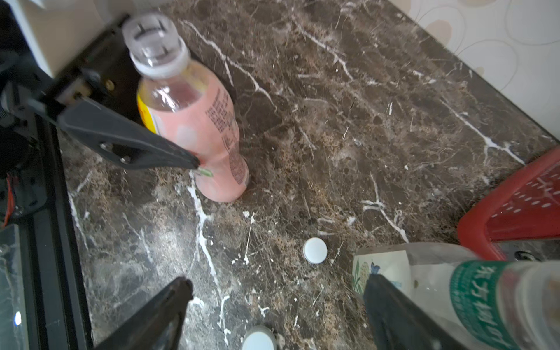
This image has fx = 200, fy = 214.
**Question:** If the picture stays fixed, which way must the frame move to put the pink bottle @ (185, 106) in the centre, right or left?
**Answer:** left

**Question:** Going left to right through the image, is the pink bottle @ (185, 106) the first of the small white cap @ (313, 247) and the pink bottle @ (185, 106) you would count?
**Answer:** yes

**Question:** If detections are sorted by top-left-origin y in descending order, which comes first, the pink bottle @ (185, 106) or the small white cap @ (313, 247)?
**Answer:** the small white cap

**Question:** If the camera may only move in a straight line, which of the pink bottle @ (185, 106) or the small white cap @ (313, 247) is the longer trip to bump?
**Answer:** the small white cap

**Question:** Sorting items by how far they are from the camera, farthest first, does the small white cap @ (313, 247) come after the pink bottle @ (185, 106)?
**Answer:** no

